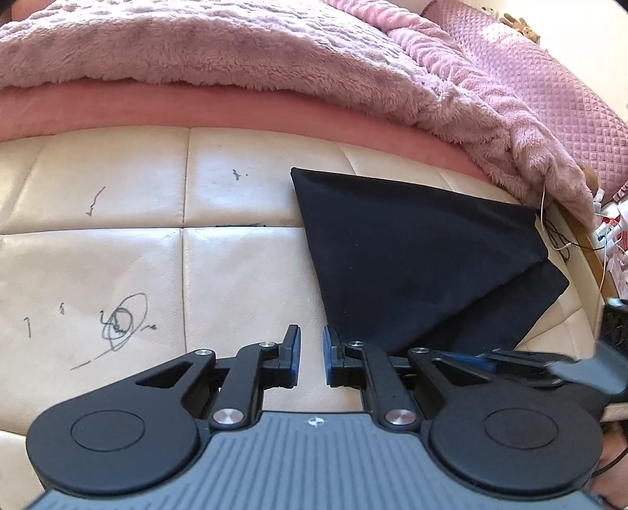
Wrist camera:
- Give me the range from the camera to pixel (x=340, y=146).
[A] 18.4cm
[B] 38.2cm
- B
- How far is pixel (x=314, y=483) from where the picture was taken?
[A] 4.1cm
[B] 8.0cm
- A
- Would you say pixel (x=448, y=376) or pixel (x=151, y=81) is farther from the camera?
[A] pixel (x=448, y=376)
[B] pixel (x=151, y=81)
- B
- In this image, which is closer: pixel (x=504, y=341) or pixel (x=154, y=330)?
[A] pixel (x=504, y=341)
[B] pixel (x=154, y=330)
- B
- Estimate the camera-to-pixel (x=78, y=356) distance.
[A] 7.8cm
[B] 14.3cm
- B
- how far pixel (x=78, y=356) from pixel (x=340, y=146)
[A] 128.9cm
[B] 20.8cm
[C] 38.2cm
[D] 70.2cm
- C
